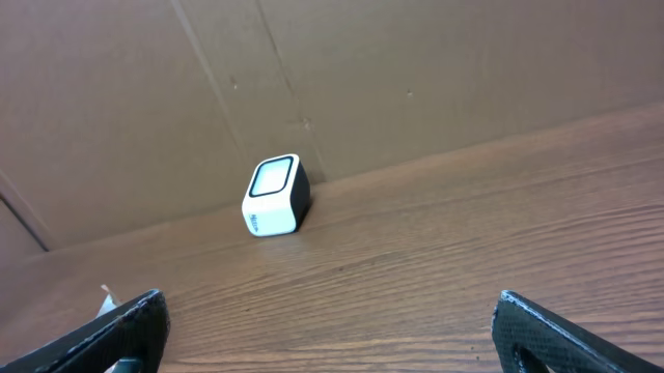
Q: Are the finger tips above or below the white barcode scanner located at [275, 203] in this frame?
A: Below
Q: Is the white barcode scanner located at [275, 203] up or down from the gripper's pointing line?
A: Down
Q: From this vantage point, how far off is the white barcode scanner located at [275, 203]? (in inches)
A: About 20.3 inches
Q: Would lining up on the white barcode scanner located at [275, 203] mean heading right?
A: No
